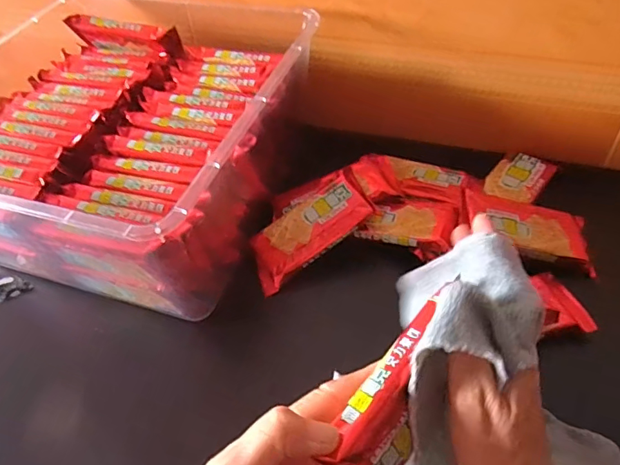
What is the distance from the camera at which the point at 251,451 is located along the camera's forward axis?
21.2 centimetres

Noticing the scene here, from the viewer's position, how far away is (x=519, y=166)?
1.554ft

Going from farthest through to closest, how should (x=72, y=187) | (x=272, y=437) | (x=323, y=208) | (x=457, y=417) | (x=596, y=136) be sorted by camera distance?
(x=596, y=136) > (x=323, y=208) > (x=72, y=187) > (x=457, y=417) > (x=272, y=437)

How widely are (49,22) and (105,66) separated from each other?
76mm

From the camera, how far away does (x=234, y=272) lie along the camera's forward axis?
1.415 ft

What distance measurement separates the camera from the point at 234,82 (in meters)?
0.455

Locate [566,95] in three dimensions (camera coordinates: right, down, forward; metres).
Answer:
(0.240, -0.128, 0.454)

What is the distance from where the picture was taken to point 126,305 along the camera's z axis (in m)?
0.441

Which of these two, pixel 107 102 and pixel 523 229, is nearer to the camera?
pixel 523 229

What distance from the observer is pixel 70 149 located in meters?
0.403

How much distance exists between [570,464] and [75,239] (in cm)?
36.1

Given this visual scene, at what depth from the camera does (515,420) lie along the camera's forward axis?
230mm

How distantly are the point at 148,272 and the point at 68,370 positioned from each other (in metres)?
0.144

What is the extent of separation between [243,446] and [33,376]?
276 millimetres

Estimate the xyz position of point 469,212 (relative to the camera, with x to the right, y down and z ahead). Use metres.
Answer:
(0.132, -0.017, 0.400)

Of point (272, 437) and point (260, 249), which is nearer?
point (272, 437)

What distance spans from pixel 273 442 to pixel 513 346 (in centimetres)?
12.1

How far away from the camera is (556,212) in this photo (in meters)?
0.421

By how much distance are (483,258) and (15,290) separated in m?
0.410

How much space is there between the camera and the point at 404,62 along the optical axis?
0.481 metres

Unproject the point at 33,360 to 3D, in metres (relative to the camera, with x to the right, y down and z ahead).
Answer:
(-0.232, 0.108, 0.408)

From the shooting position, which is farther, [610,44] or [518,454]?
[610,44]

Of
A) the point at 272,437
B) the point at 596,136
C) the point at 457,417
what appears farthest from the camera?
the point at 596,136
